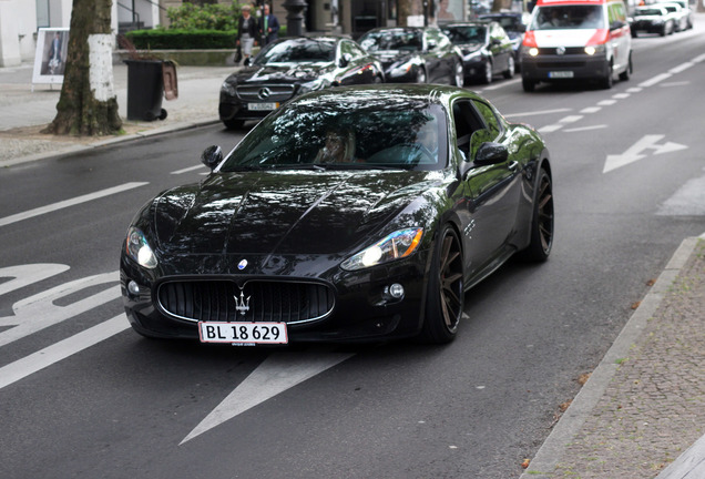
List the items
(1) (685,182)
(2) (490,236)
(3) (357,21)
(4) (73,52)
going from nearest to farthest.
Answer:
(2) (490,236)
(1) (685,182)
(4) (73,52)
(3) (357,21)

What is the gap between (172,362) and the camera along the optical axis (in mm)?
6965

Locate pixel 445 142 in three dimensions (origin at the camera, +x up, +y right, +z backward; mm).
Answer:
(626, 597, -7977)

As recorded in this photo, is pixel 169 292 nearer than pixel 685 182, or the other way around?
pixel 169 292

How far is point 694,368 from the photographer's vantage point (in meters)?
6.39

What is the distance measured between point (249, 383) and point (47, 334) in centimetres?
173

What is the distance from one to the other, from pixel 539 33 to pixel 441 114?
20818mm

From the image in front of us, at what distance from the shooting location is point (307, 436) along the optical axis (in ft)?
18.7

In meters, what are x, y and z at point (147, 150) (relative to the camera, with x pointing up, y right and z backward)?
(1.34, -3.08, -18.62)

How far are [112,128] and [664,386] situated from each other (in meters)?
15.4

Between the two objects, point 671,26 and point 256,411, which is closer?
point 256,411

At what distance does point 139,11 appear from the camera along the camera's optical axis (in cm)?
4753

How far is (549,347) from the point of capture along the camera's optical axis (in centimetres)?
720

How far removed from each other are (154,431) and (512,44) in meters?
30.8

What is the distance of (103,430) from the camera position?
5.80m

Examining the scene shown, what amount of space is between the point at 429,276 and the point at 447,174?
104 centimetres

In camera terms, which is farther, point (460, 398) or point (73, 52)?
point (73, 52)

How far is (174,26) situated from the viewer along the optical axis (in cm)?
4088

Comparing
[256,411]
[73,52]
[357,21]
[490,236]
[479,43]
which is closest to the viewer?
[256,411]

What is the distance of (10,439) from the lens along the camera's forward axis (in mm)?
5703

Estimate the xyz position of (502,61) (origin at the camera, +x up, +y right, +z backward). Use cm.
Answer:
(472, 399, -3281)

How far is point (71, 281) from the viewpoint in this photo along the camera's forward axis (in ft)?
30.1

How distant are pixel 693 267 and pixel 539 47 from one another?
19586mm
